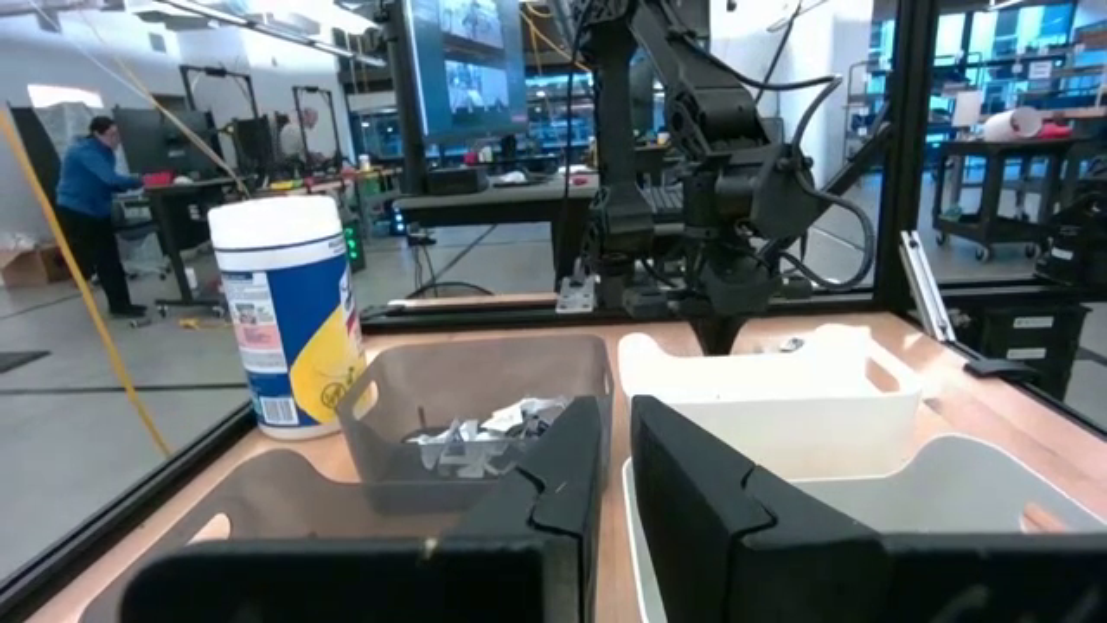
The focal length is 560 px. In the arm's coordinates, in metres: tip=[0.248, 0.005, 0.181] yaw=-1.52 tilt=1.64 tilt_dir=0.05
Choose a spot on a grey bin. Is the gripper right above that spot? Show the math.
Grey bin: at (440, 381)
Going straight down, the gripper lands: below the image
Error right in the image ≈ -0.123 m
Error up in the image ≈ 0.354 m
Image right, in the arm's axes = (cos(yaw), sin(yaw)) = (cos(-1.52), sin(-1.52)) = (0.051, -0.999)
Image up, in the arm's axes = (-sin(yaw), cos(yaw)) = (0.999, 0.051)
Move = error right × image right + error up × image up = -0.123 × (0.051, -0.999) + 0.354 × (0.999, 0.051) = (0.347, 0.141) m
Goal = tip + move = (0.248, 0.005) + (0.347, 0.141) = (0.595, 0.146) m
Length of the move = √(0.347² + 0.141²) = 0.375 m
Lined up (within 0.02 m)? 0.375 ≥ 0.02, so no
